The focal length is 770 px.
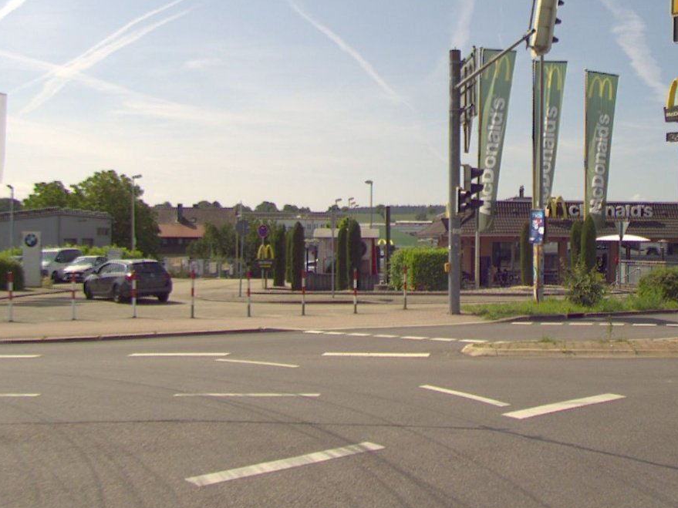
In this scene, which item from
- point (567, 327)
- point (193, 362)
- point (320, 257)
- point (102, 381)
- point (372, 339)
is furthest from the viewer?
point (320, 257)

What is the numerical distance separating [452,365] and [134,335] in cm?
764

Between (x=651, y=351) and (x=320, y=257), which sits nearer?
(x=651, y=351)

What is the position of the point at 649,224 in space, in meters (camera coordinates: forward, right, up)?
(39.07, 16.55, 1.49)

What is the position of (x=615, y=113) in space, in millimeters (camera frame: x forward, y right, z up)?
(31766, 11939, 5831)

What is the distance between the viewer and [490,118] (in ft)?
93.9

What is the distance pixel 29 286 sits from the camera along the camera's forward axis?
37918 mm

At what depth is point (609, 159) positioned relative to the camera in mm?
31523

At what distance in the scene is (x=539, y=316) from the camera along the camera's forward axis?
17.1 meters

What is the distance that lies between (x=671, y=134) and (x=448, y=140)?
1707 inches

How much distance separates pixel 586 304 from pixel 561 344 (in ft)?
25.7

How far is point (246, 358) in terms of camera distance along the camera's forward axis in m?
11.6

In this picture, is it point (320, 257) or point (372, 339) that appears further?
point (320, 257)

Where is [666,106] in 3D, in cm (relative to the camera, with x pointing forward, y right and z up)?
(5494, 2467, 1072)

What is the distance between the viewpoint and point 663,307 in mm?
18058

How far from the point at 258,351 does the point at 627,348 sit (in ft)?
18.6

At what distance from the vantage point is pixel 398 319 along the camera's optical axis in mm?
17455

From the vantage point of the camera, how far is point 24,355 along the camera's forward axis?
13152 millimetres

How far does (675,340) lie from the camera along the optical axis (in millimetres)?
11340

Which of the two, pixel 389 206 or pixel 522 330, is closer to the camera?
pixel 522 330

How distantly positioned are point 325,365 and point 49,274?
1549 inches

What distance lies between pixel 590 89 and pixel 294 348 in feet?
79.3

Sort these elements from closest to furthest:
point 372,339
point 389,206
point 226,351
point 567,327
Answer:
point 226,351 → point 372,339 → point 567,327 → point 389,206
